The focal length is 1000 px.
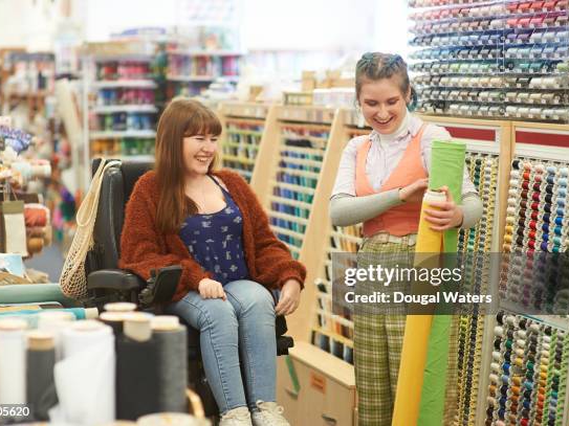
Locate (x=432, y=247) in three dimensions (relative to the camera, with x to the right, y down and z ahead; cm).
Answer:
(46, 11, 315)

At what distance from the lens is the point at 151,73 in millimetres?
9878

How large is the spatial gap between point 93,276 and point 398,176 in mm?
1222

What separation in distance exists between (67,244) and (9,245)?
545 cm

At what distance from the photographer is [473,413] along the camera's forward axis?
4102mm

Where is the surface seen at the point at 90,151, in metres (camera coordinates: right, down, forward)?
(-1.95, -0.62, 10.02)

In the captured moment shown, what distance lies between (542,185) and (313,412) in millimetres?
1745

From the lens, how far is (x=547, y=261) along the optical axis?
3715 mm

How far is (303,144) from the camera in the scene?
5.88 m

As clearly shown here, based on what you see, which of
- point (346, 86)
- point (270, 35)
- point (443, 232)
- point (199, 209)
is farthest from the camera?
point (270, 35)

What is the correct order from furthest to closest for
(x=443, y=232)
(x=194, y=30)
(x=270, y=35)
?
1. (x=270, y=35)
2. (x=194, y=30)
3. (x=443, y=232)

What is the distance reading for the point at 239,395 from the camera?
11.6 ft

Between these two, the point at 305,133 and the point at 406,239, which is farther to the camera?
the point at 305,133

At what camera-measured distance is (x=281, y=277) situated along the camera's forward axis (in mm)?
3840

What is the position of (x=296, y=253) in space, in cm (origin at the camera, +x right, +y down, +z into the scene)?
(7, 24, 579)

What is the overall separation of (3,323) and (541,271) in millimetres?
2221

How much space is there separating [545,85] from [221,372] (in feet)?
5.41

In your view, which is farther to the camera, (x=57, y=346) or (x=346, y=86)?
(x=346, y=86)

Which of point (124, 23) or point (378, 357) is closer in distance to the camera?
point (378, 357)

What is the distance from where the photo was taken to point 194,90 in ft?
32.0

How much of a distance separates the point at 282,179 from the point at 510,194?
2.43 meters

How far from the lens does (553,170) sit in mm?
3655

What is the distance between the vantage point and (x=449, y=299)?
338 cm
